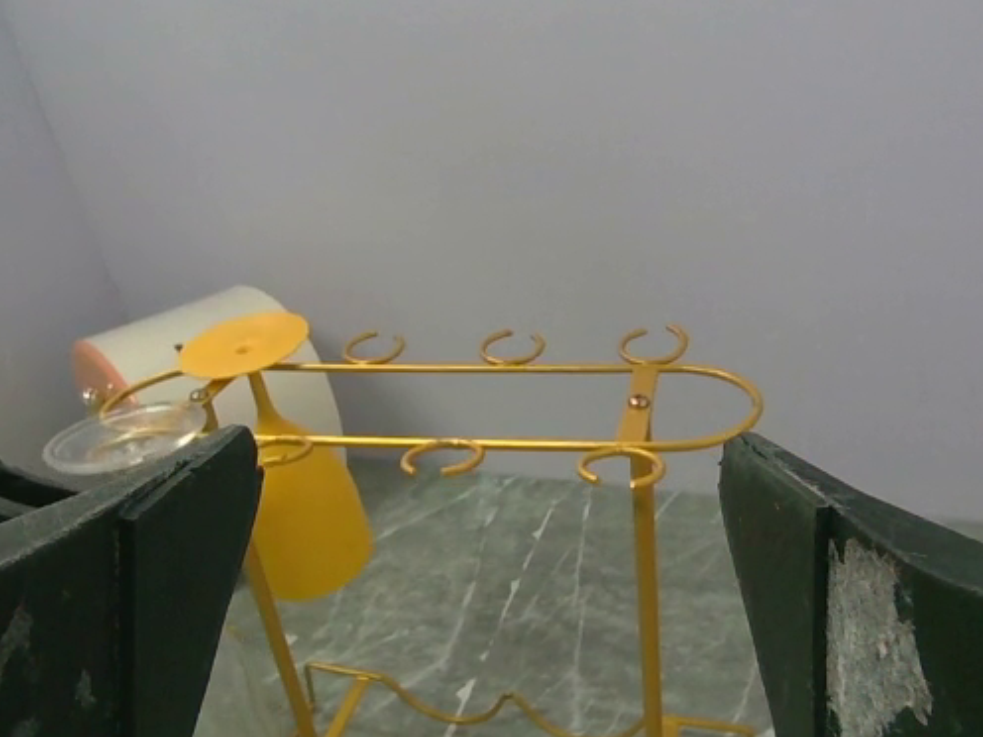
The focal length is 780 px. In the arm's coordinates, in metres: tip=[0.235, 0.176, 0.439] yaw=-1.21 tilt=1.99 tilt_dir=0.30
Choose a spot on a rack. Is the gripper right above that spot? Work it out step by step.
Rack: at (524, 367)
Where the gripper would land: below the picture
Error right in the picture ≈ -0.008 m
Error up in the picture ≈ 0.217 m
Picture right, in the arm's axes = (cos(yaw), sin(yaw)) = (cos(-1.21), sin(-1.21)) = (0.353, -0.936)
Picture up, in the arm's axes = (-sin(yaw), cos(yaw)) = (0.936, 0.353)
Move = error right · picture right + error up · picture up = -0.008 · (0.353, -0.936) + 0.217 · (0.936, 0.353) = (0.200, 0.084) m
Target = tip + move = (0.235, 0.176) + (0.200, 0.084) = (0.435, 0.260) m
Distance to move = √(0.200² + 0.084²) = 0.217 m
Lined up (within 0.02 m)? 0.217 ≥ 0.02, so no
